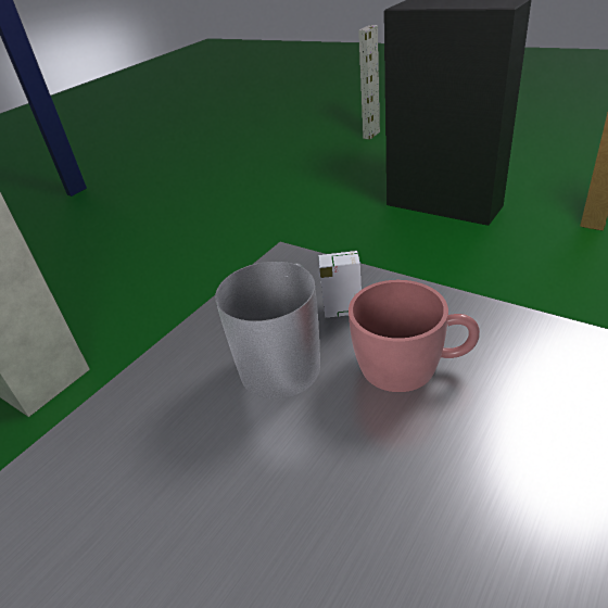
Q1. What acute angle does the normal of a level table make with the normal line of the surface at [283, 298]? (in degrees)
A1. 88

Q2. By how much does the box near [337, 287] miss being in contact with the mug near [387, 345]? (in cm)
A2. 4

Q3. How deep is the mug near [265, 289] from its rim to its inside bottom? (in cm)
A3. 10

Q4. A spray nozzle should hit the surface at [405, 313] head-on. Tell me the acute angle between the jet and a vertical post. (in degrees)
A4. 84

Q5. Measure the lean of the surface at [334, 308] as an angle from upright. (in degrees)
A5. 0

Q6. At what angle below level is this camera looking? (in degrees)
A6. 37

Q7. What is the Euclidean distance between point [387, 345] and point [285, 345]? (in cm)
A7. 9

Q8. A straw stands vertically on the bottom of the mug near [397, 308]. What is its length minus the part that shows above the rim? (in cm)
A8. 7

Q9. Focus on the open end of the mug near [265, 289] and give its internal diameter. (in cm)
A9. 9

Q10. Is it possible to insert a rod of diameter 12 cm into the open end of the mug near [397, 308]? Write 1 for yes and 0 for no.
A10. 0

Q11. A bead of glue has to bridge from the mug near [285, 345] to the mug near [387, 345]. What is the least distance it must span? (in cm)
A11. 3

